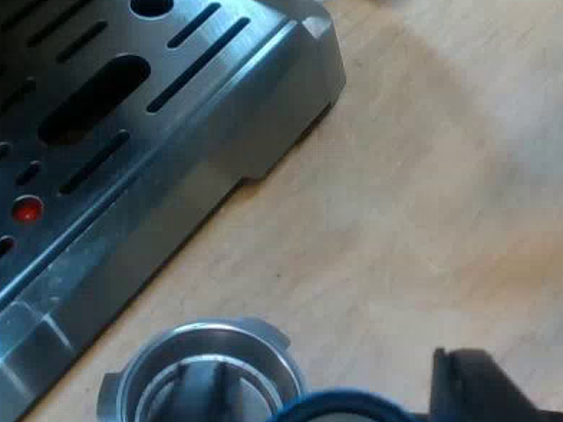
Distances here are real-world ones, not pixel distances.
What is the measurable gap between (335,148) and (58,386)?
0.17m

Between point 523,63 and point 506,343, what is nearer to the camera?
point 506,343

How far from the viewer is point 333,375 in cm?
34.2

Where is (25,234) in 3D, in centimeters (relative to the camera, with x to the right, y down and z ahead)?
(-9.0, 0.8, 31.2)

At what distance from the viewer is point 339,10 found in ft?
1.54

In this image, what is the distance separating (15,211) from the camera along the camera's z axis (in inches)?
12.64

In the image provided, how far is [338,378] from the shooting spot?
34.2cm

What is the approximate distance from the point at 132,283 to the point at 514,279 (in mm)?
161

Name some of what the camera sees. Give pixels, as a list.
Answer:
- round steel holder (198, 359)

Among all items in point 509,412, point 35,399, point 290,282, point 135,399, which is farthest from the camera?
point 290,282

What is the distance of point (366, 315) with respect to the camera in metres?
0.36

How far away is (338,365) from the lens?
0.34 m

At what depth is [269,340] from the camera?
0.28 metres

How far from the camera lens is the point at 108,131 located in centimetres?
34.0

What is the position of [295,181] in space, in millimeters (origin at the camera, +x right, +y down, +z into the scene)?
(6, -14, 400)

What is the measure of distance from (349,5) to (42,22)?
17.1 centimetres

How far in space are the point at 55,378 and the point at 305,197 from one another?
0.14 m

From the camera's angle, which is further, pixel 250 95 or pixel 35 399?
pixel 250 95
